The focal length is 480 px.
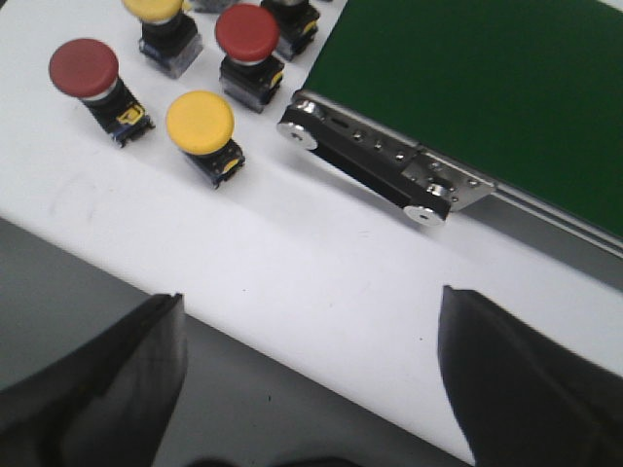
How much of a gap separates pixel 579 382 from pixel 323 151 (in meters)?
0.237

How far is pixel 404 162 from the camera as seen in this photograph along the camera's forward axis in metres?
0.296

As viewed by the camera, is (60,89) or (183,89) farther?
(183,89)

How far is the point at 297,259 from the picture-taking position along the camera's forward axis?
329mm

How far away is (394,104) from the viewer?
0.941 ft

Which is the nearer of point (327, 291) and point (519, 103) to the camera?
point (519, 103)

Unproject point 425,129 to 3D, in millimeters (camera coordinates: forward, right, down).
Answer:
(284, 68, -49)

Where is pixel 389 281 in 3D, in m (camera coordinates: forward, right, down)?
(0.331, 0.054, 0.048)

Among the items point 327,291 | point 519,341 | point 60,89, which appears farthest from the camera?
point 327,291

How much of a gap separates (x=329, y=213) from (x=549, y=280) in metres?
0.163

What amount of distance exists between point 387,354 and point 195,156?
0.590 feet

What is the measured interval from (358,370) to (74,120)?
0.262 metres

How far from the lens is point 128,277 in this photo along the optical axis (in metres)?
0.319

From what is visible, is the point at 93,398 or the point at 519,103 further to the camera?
the point at 519,103

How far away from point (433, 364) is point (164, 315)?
10.16 inches

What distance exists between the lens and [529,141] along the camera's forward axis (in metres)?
0.288

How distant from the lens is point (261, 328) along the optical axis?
317 millimetres

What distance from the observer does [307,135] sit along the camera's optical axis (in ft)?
0.917

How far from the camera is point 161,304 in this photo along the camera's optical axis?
0.346 ft

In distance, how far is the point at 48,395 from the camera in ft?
0.220

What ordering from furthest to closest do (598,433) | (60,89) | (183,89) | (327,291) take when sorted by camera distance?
(183,89), (327,291), (60,89), (598,433)

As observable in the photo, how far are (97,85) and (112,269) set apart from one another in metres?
0.120

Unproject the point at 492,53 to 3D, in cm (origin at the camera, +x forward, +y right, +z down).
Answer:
(30.1, 11.2, -9.9)
